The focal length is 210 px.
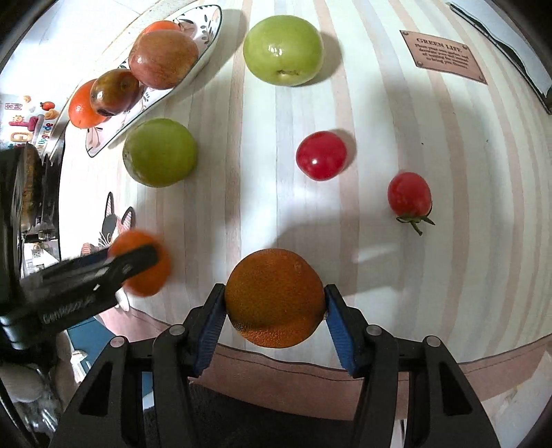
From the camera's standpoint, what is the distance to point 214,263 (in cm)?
16.3

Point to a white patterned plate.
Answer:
[204, 48]

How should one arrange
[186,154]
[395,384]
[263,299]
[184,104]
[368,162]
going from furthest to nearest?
[184,104]
[186,154]
[368,162]
[263,299]
[395,384]

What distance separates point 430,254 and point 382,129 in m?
0.085

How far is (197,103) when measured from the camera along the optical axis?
0.525 ft

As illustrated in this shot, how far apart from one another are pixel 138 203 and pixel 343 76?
0.228 metres

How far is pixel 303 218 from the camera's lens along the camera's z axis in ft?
0.445

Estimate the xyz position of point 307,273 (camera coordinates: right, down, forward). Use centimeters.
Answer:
(1.5, 1.9, 9.8)

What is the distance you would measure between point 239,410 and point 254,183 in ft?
0.761

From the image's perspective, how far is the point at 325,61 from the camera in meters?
0.118

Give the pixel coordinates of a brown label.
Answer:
[443, 57]

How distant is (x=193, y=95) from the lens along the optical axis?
16.1cm

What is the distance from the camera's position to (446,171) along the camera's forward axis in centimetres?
9.9

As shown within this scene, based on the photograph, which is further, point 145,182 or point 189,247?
point 189,247

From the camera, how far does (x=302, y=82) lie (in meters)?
0.113

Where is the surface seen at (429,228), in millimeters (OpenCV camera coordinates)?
(96, -3, 107)

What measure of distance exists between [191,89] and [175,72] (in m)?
0.034

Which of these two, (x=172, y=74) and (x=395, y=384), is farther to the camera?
(x=172, y=74)

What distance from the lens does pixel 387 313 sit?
0.393 ft
